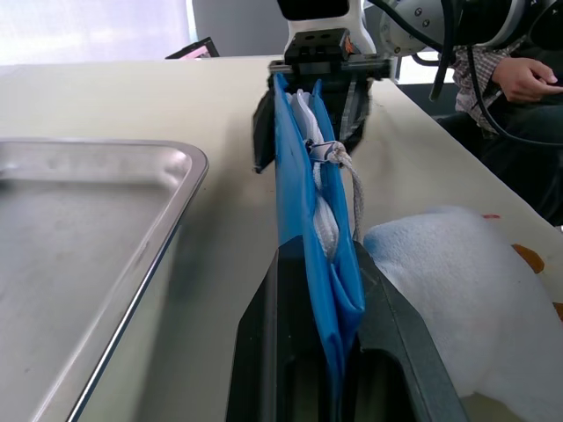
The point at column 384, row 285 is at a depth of 7.0 cm.
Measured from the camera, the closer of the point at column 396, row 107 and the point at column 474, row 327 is the point at column 474, row 327.
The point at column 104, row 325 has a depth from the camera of 13.7 cm.
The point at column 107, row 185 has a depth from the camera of 27.1 cm.
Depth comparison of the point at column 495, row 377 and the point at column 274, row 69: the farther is the point at column 274, row 69.
